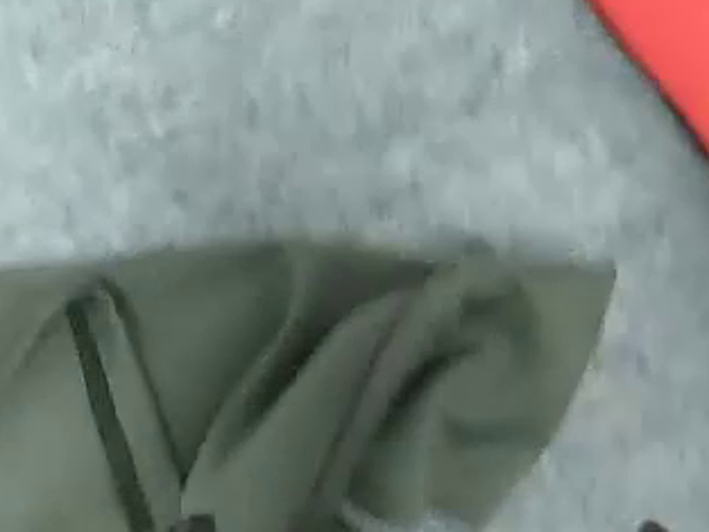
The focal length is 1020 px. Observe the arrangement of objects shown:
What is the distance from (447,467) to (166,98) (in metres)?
0.154

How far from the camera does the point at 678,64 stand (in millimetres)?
334

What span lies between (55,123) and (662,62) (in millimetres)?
196

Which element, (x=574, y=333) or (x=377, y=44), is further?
(x=377, y=44)

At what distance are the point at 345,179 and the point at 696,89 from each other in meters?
0.110

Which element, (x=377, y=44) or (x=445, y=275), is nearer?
(x=445, y=275)

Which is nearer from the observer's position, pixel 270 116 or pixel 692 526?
pixel 692 526

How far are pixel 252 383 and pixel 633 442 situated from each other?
116 millimetres

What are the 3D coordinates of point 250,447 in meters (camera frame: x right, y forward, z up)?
(-0.030, 0.296, -0.053)

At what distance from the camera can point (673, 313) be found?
32.8 centimetres

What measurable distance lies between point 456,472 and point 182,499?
0.271 feet

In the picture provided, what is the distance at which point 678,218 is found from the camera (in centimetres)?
34.0

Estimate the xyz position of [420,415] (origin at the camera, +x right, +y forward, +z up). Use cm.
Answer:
(2.0, 31.1, -4.6)

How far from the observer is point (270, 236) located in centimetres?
33.1

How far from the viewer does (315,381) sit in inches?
12.02

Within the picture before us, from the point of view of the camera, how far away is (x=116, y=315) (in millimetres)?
317

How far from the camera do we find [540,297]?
0.321 m

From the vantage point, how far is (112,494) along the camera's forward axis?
0.976 feet

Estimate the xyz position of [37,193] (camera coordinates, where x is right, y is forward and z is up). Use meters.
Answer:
(-0.104, 0.334, 0.024)

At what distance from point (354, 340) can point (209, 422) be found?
51 mm

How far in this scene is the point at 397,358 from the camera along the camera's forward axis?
31.0cm
